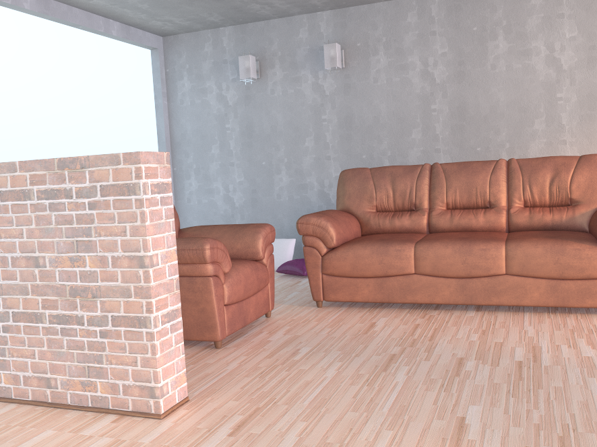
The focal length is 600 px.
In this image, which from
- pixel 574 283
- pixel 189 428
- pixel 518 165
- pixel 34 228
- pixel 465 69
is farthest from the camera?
pixel 465 69

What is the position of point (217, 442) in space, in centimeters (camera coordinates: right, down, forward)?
(-29, 78, 213)

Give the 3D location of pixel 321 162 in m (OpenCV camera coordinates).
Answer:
(0.22, -0.60, 5.86)

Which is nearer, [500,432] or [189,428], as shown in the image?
[500,432]

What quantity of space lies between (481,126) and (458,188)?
116 cm

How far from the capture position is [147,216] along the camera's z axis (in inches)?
91.2

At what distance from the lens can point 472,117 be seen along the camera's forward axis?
17.4 ft

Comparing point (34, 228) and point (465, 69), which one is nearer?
point (34, 228)

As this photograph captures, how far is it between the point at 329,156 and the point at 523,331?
2.98m

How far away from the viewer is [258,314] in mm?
3732

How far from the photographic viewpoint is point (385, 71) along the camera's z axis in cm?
555

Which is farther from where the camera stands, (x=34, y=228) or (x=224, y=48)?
(x=224, y=48)

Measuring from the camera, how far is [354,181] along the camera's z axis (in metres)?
4.74

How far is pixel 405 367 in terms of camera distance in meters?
2.81

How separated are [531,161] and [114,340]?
3.23m

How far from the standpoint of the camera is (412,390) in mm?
2511

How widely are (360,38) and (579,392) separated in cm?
405

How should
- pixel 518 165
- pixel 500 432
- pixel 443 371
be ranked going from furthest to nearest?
pixel 518 165, pixel 443 371, pixel 500 432

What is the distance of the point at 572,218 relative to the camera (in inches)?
160

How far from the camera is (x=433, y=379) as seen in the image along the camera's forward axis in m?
2.63

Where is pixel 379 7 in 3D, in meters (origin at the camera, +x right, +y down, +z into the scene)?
(0.74, -2.00, 5.52)

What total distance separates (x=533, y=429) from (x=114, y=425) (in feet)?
5.12

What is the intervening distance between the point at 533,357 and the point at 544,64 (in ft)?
10.3
